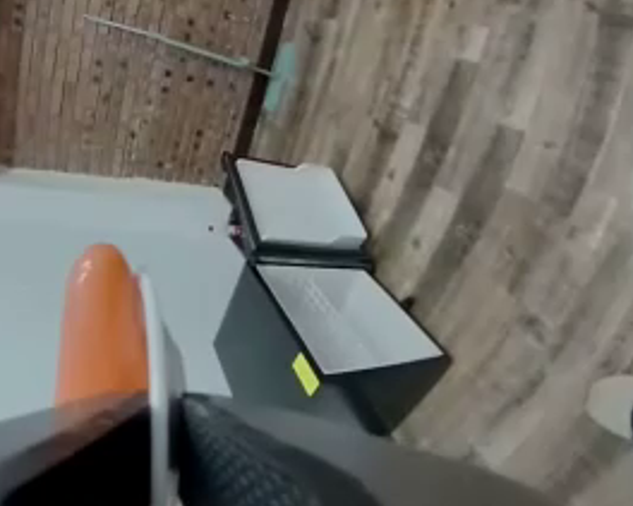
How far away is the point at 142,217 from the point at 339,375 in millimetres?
1296

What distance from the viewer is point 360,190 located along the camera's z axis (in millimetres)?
1356

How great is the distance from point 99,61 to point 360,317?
61.41 inches

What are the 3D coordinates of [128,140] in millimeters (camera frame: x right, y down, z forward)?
(-919, -571, 1589)

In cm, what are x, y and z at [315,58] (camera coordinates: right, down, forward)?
(3.9, -85.9, 153.7)

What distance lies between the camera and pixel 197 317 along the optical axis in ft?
4.188

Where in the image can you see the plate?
(161, 485)

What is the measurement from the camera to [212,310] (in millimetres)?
1349

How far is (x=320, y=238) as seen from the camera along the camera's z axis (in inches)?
45.26

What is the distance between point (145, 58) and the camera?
4.705ft

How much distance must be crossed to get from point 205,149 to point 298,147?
1.853 feet

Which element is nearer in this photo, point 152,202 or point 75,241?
point 75,241

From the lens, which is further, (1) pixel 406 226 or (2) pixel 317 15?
(2) pixel 317 15

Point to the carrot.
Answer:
(97,332)

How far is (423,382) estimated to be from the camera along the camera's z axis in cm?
103.5

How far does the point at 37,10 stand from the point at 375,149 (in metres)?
1.555

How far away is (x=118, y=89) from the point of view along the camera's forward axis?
1.437 m

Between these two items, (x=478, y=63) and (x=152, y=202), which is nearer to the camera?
(x=478, y=63)

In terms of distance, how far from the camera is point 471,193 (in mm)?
1037
